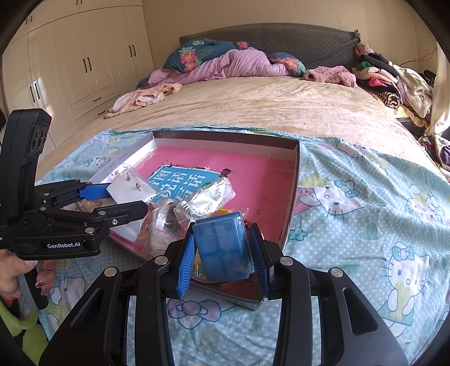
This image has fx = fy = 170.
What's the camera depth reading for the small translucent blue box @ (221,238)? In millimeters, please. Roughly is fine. 107 mm
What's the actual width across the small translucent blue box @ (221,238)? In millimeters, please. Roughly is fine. 32 mm
